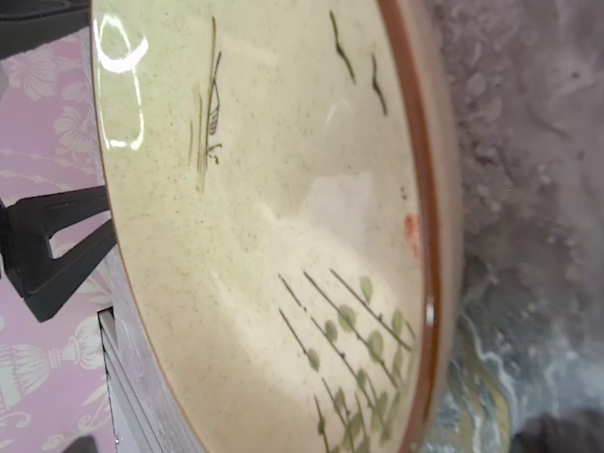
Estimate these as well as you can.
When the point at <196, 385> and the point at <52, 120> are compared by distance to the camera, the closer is the point at <196, 385>.
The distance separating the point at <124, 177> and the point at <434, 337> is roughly 15.9 cm.
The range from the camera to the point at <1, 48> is 15.5 cm.
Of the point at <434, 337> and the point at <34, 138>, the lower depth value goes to the point at <434, 337>.
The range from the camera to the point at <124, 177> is 19.0 cm.
